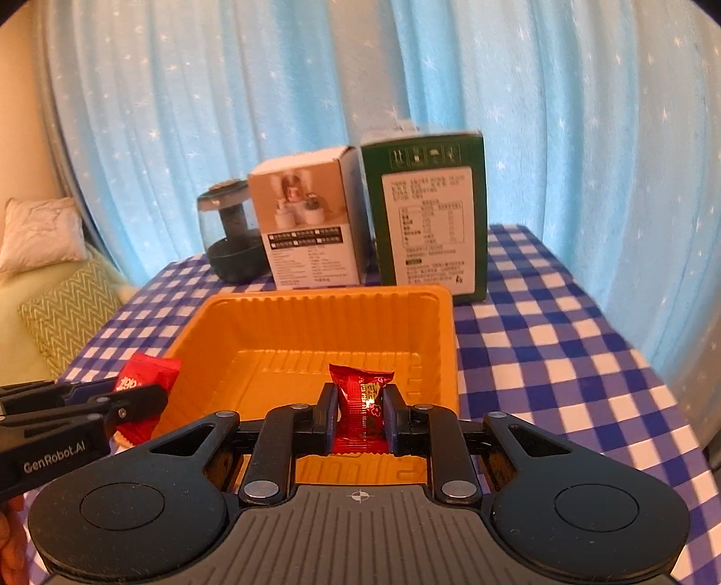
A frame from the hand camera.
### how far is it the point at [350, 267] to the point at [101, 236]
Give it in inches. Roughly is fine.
51 in

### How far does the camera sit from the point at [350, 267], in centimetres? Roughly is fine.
47 cm

